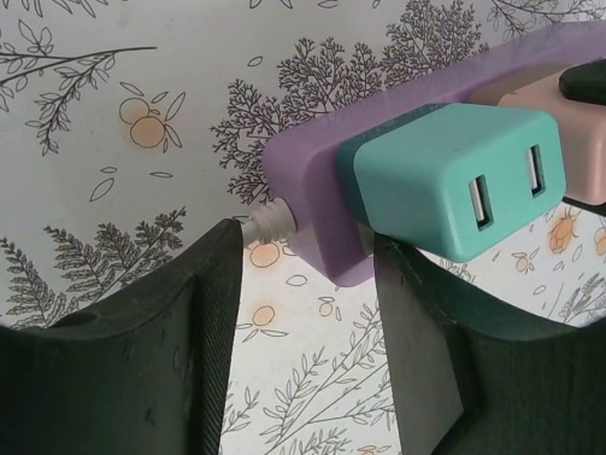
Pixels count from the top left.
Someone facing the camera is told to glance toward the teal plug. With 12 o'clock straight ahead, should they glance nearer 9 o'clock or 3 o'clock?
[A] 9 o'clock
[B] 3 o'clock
A

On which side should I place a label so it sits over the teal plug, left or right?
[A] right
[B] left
A

